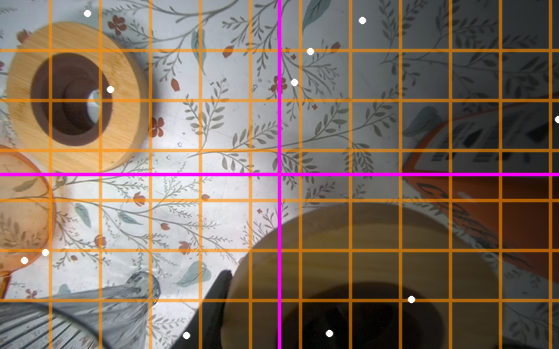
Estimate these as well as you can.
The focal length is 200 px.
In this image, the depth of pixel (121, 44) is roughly 0.159 metres.
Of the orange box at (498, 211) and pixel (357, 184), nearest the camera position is the orange box at (498, 211).
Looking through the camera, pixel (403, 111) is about 0.155 metres away.
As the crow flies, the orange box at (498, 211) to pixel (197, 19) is 0.229 metres.
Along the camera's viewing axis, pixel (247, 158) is 0.164 metres out.
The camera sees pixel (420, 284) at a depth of 0.062 metres.
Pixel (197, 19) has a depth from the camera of 0.155 metres.
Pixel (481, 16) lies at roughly 0.146 metres from the camera.
